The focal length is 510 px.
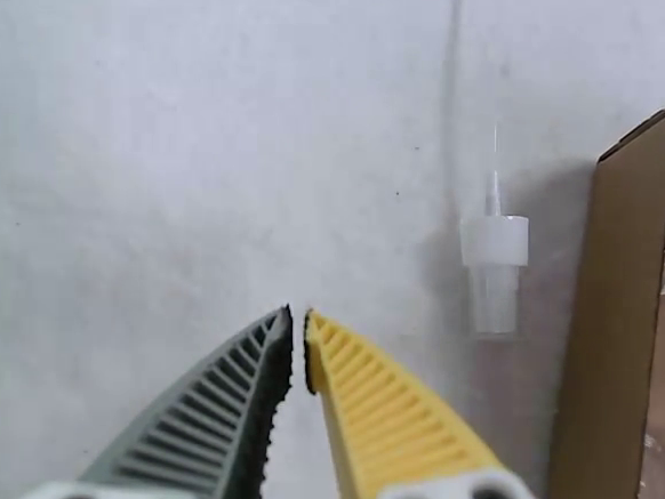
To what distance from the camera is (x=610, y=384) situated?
168 millimetres

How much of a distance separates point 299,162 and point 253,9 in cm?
8.1

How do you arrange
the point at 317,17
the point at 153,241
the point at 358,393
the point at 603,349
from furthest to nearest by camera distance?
the point at 317,17 > the point at 153,241 > the point at 603,349 > the point at 358,393

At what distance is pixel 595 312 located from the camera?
194 mm

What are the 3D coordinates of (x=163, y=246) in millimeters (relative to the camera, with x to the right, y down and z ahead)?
(-69, -1, 211)

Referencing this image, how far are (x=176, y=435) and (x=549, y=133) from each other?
214 mm

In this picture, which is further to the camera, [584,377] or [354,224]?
[354,224]

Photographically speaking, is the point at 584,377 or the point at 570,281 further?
the point at 570,281

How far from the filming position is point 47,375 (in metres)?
0.19

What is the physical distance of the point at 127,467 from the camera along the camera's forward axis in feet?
0.27

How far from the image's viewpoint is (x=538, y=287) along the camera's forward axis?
21.6 centimetres

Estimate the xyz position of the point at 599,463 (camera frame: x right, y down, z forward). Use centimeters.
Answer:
(8.4, 6.7, 16.3)

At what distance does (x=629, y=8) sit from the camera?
26.2 cm

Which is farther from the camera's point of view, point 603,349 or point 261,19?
point 261,19

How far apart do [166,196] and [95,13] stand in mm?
95

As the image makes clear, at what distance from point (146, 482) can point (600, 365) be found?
155 millimetres

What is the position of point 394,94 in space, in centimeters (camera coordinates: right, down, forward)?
(2.9, -7.2, 24.0)

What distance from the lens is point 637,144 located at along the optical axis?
198mm

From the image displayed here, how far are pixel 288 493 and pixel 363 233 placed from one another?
104 mm

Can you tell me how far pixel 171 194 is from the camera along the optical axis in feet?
0.71

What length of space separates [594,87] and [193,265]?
20.4cm

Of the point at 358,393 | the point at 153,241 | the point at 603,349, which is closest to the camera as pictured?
the point at 358,393

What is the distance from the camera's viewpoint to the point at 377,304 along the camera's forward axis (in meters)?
0.21
